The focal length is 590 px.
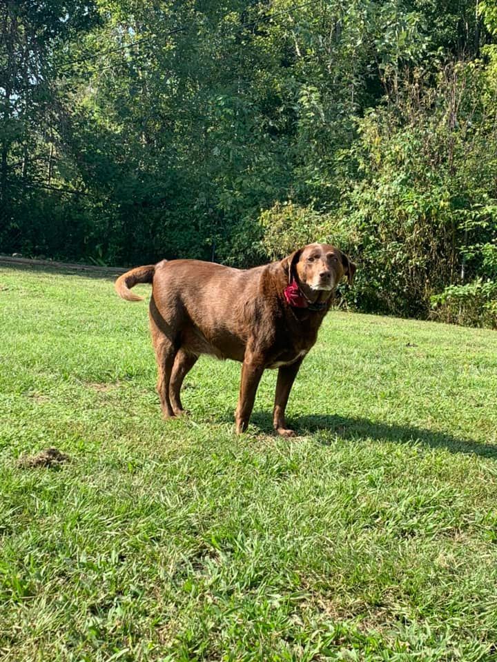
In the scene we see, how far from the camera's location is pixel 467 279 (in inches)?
486

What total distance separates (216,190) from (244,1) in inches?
422

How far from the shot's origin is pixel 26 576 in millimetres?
2193

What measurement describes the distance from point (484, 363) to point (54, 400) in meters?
5.22

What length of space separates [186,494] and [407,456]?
1.52m

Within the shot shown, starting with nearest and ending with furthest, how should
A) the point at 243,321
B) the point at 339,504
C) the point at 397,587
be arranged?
the point at 397,587 < the point at 339,504 < the point at 243,321

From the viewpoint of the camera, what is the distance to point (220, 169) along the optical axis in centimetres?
1947

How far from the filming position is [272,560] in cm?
242

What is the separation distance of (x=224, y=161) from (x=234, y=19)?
7777 millimetres

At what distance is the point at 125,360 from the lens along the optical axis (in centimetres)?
588

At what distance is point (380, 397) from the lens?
530cm

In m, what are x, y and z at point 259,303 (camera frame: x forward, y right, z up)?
(4.04, 0.07, 0.19)

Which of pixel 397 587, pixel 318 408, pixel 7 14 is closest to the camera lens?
pixel 397 587

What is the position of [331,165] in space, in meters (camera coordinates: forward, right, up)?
(16.28, 2.28, 4.52)

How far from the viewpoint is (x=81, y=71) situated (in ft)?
74.9

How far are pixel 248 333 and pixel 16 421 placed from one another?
1636 millimetres

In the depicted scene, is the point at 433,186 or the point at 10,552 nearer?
the point at 10,552

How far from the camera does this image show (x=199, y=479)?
318 cm

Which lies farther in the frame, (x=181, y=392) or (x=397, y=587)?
(x=181, y=392)

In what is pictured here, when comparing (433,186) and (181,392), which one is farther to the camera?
(433,186)

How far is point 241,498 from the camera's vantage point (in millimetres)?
2961

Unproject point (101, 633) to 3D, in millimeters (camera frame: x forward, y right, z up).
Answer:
(1956, -482, -995)

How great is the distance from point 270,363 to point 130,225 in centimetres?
1761
